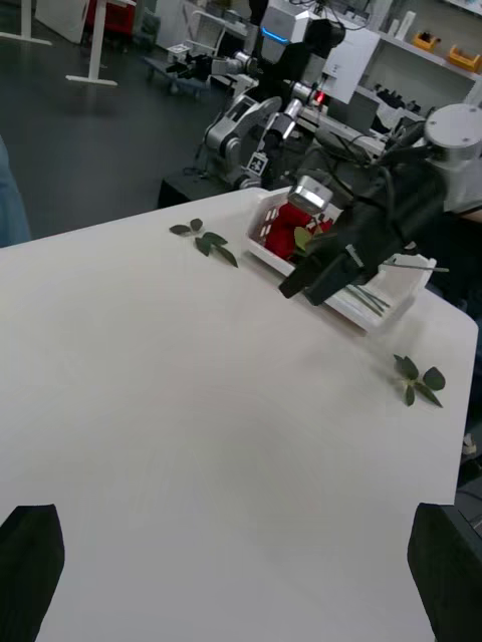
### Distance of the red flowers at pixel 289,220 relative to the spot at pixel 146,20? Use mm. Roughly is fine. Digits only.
6012

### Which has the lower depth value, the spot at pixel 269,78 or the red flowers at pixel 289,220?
red flowers at pixel 289,220

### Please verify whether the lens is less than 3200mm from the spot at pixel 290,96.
Yes

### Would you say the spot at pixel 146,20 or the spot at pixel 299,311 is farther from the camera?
spot at pixel 146,20

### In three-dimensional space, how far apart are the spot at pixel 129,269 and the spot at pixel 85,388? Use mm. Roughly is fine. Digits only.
258

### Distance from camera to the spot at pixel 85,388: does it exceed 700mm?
No

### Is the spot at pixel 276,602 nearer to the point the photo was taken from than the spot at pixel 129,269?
Yes

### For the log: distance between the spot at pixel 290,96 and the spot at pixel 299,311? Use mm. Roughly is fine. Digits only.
1750

